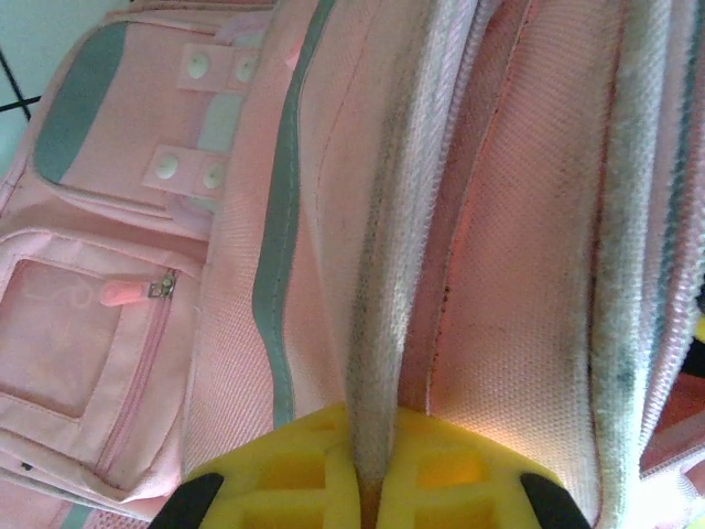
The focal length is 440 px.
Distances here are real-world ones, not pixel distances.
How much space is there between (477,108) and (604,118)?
0.063 ft

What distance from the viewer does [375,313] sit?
0.222 ft

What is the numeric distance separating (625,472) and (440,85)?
7.0 centimetres

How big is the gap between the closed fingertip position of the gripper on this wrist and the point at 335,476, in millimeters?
30

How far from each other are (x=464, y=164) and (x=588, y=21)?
0.029 meters

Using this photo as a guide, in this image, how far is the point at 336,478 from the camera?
0.063 m

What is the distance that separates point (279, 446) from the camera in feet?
0.235

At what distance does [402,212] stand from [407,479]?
0.129 feet

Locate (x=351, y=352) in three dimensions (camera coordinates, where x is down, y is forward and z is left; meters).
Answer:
(0.013, 0.069, 0.000)

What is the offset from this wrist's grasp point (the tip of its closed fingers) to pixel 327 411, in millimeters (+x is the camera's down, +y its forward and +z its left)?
(-6, -8, 6)

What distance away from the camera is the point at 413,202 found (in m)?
0.066

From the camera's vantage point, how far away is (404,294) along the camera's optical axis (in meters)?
0.067

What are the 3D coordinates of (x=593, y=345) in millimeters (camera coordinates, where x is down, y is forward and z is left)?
(12, 66, -37)

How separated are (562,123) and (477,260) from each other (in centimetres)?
2.6

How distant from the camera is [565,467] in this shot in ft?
0.236

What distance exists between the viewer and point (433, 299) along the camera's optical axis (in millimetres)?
77

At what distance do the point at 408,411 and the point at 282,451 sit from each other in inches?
1.03

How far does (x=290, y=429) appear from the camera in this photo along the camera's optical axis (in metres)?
0.078

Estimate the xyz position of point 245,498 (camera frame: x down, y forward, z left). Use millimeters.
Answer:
(31, 58, 14)

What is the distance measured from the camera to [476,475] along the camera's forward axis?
6.6 cm
